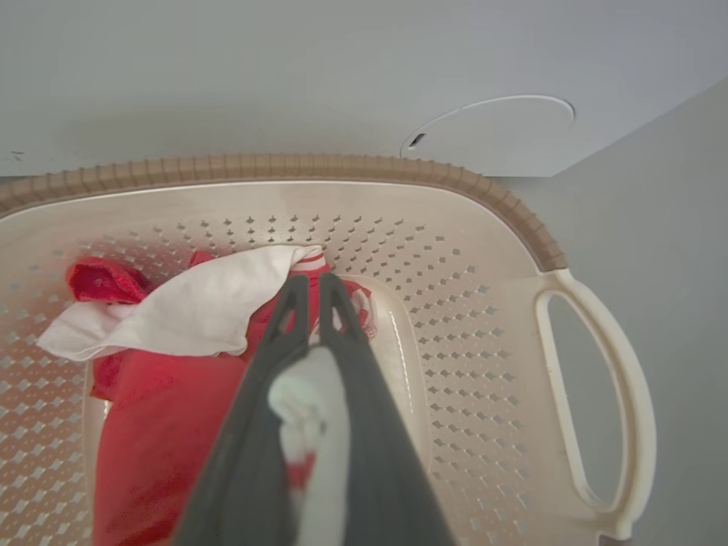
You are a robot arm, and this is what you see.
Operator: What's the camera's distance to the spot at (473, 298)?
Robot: 244 mm
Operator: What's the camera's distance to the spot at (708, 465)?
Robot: 375 mm
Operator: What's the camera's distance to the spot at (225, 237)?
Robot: 218 mm
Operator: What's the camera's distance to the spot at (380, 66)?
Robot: 185 mm
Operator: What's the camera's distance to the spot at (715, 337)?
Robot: 408 mm
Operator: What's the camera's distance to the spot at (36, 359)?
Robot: 197 mm
